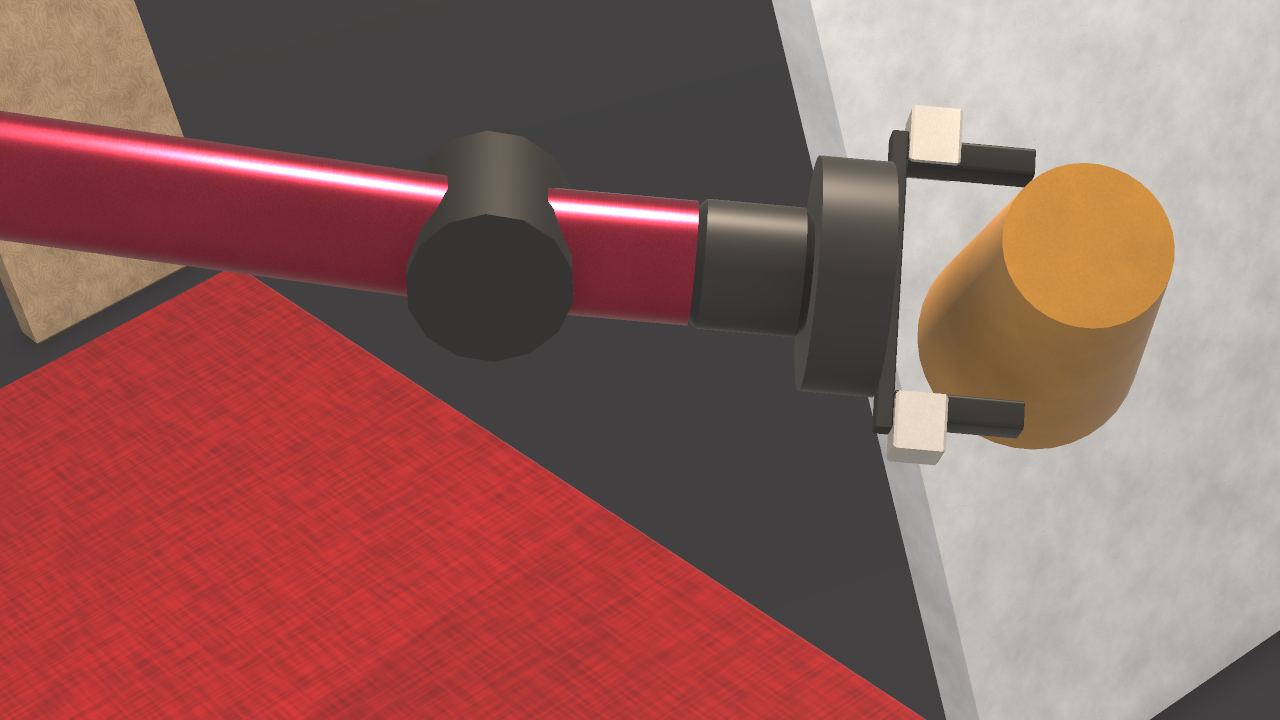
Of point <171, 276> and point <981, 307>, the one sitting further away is point <171, 276>.
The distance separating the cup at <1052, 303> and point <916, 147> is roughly 3.6 inches.
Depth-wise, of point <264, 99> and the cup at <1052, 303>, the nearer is the cup at <1052, 303>.
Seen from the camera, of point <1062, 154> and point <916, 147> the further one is point <1062, 154>.
